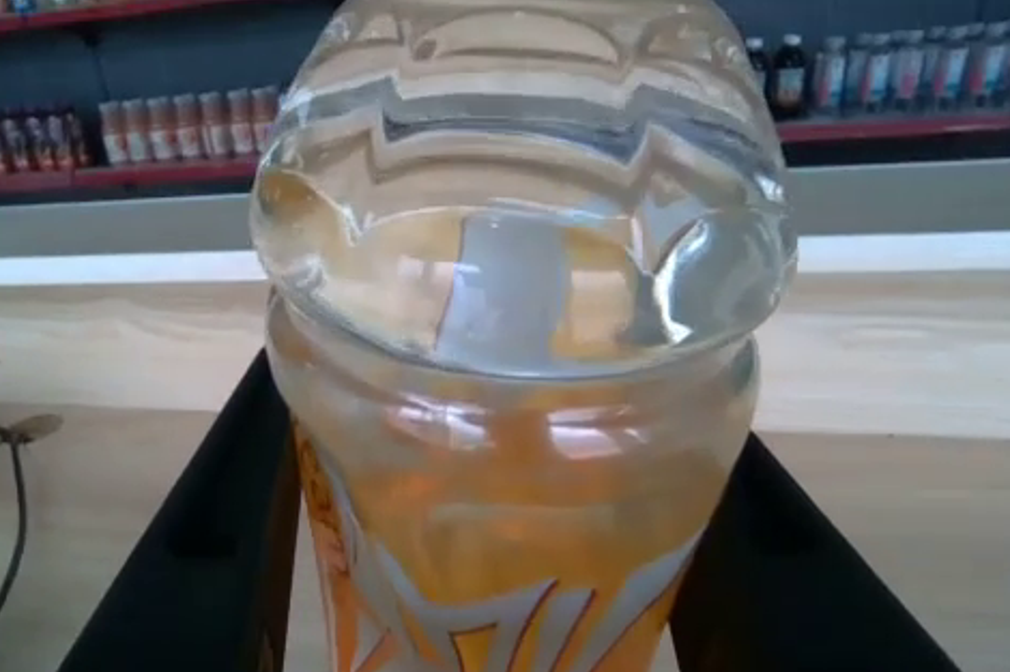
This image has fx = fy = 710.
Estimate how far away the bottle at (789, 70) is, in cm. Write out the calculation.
Real size ≈ 16.5 cm
Edge pixels: (787, 117), (792, 36)
Size in pixels = √((792 - 787)² + (117 - 36)²) = 81 px
Depth = focal length × real size / size in pixels = 710 × 16.5 / 81 = 144.6 cm
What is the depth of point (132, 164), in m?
1.866
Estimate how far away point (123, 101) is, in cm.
192.2
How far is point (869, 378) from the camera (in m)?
0.393
